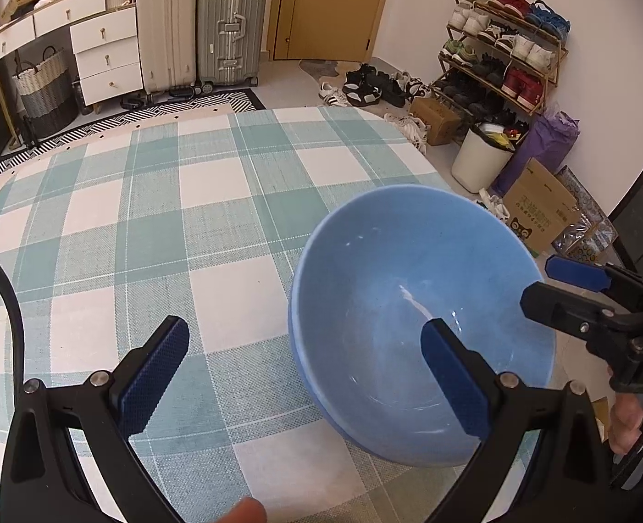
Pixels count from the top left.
For this image, determine the depth of the point at (299, 45). Give it in cm. No need to be exact. Number only.
Answer: 205
What's the camera's distance to the point at (190, 234) (cm)? No need to be exact. Number only.
Answer: 30
Pick the nearer of the point at (529, 203) and the point at (407, 288).
Answer: point at (407, 288)
